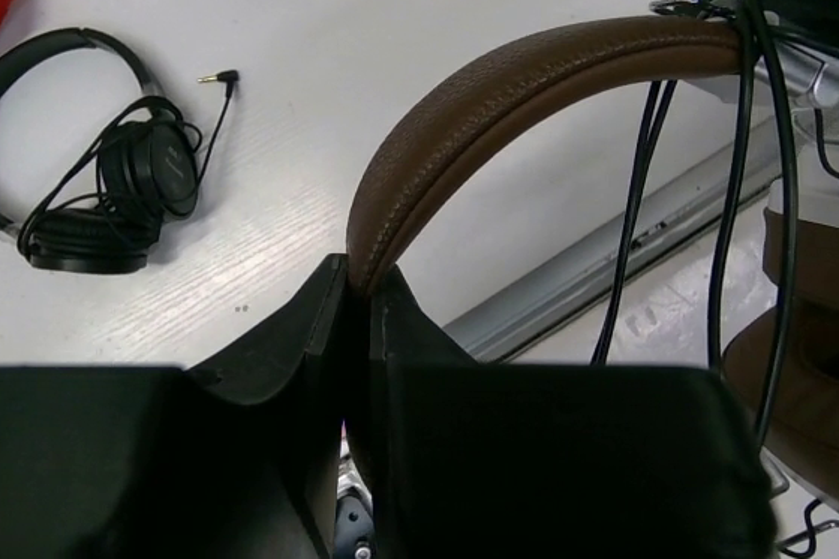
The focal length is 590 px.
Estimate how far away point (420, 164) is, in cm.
11.3
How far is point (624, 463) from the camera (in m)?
0.031
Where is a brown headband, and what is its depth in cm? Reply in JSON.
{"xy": [505, 110], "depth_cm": 11.2}
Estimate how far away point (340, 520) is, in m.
0.394
